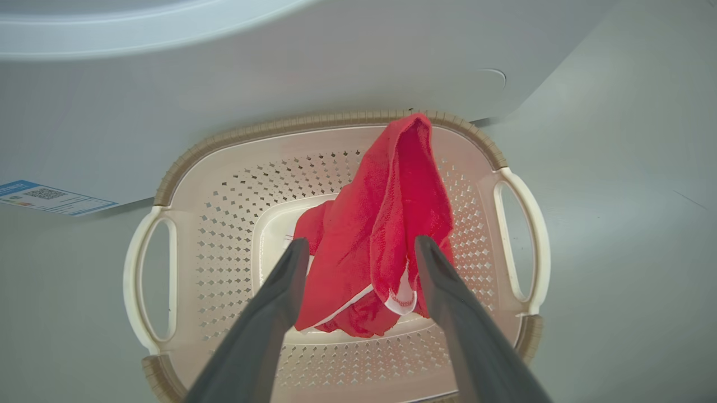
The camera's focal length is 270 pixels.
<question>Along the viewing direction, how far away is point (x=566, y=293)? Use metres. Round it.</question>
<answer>0.40 m</answer>
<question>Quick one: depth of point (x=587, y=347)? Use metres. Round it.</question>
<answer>0.39 m</answer>
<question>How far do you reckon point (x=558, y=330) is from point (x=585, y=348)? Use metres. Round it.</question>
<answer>0.05 m</answer>
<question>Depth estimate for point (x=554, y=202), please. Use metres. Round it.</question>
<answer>0.41 m</answer>
